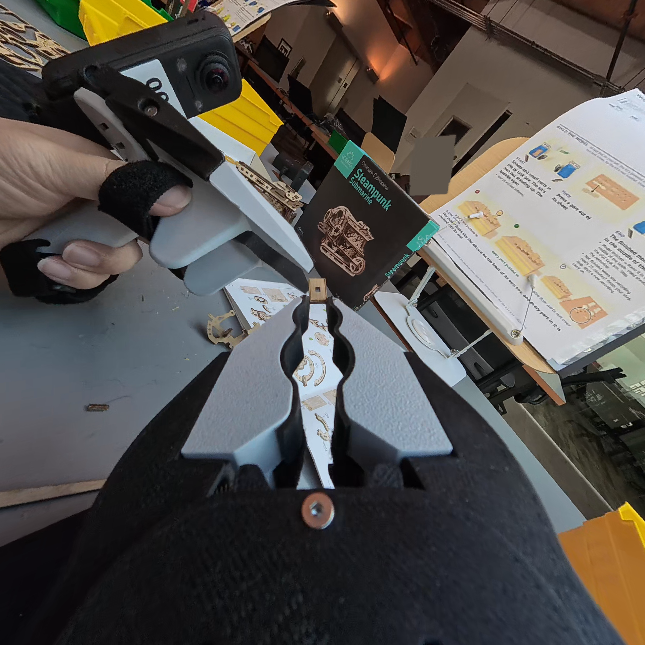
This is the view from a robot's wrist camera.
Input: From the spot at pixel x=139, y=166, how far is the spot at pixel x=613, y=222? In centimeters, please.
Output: 53.4 cm
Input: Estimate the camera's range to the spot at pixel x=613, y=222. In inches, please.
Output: 14.3 in
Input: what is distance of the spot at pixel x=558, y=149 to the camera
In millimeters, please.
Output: 406 mm
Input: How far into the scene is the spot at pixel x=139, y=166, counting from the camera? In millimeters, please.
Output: 125 mm
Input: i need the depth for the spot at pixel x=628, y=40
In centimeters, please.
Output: 303.7 cm
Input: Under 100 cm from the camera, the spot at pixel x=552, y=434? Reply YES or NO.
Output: NO
